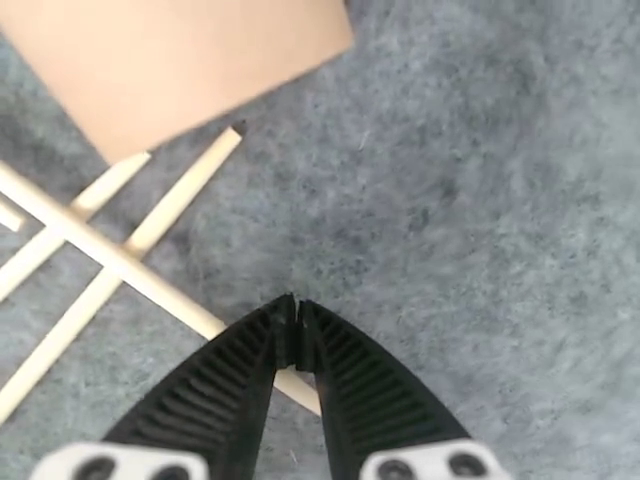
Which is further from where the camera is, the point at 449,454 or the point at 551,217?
the point at 551,217

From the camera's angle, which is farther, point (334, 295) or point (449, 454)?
point (334, 295)

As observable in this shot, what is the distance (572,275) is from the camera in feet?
0.440

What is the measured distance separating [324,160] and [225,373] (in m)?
0.059

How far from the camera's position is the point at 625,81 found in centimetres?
12.4

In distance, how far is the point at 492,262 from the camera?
131mm

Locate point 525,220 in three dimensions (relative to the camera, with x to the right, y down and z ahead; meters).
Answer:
(0.059, -0.004, 0.129)

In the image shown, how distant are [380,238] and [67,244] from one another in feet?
0.274

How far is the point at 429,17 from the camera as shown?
0.381 ft

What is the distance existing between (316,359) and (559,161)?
3.39 inches

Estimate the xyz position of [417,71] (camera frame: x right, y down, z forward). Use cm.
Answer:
(2.6, -4.3, 11.9)

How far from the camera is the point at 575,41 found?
0.395ft

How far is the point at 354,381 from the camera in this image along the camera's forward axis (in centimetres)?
9.5

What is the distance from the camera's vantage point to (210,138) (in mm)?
117

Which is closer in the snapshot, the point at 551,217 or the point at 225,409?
the point at 225,409

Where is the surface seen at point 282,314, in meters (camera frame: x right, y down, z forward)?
(-0.008, 0.020, 0.113)

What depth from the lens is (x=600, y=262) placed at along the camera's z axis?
0.440 ft

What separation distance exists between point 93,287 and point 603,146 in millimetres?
144

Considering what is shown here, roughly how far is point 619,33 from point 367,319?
0.338 feet

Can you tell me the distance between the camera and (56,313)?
12.3cm

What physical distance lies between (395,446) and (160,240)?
0.255ft
